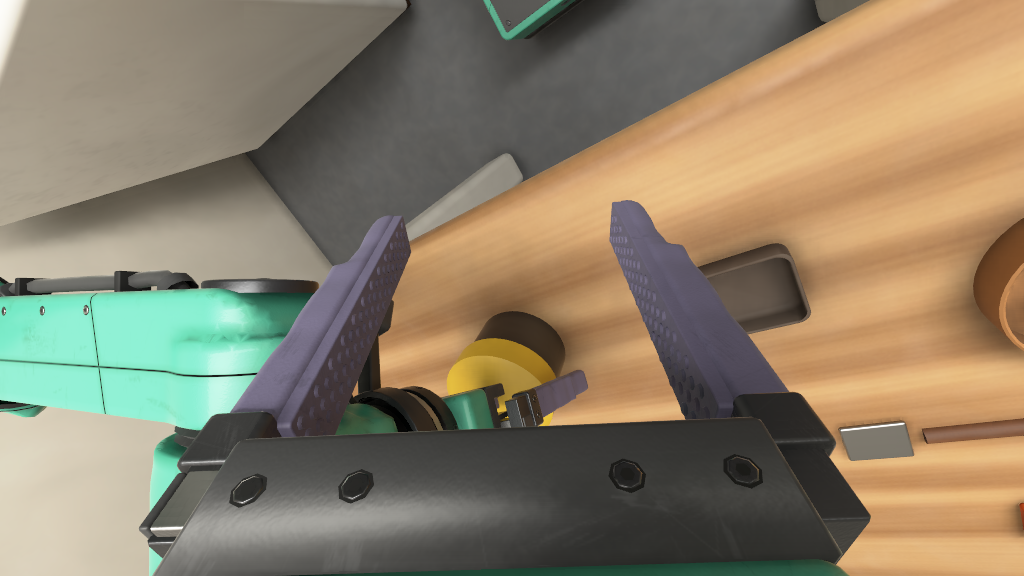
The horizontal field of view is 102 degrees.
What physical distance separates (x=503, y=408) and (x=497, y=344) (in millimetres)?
65

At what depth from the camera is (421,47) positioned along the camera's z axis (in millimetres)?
1162

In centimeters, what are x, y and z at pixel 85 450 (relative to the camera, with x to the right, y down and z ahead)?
(-101.6, 38.7, 99.1)

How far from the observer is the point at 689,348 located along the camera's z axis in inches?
3.56

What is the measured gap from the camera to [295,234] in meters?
1.624

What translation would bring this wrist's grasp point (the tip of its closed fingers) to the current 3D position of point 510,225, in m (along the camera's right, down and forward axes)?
(0.000, -0.035, 0.229)

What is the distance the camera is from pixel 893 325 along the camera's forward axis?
0.334 meters

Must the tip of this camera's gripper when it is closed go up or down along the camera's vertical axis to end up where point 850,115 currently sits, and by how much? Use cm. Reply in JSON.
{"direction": "up", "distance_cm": 9.0}

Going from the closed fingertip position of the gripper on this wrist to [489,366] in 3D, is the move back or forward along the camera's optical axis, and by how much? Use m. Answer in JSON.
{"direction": "forward", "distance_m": 0.214}

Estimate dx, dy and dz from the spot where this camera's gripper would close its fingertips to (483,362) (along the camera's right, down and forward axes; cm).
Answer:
(-2.5, 9.2, 21.5)

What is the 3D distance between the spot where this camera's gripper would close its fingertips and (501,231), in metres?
0.238

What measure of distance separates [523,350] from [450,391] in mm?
90

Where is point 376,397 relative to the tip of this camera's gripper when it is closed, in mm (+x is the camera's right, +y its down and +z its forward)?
(-69, 81, 49)

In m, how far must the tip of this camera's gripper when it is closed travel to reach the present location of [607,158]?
0.206

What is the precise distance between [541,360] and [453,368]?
0.280 feet

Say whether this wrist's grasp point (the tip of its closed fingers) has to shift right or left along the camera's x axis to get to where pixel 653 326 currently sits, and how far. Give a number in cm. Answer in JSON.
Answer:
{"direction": "right", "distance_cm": 4.0}

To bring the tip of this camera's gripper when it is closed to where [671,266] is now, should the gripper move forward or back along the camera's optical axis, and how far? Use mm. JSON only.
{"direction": "back", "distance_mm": 50}

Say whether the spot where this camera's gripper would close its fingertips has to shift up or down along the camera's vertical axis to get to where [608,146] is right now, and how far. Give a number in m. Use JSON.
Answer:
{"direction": "up", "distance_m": 0.092}

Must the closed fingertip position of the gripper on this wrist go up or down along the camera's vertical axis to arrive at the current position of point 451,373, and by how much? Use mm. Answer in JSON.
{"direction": "down", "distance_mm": 108}

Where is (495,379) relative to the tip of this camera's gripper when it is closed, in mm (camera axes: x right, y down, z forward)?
(-14, 109, 220)
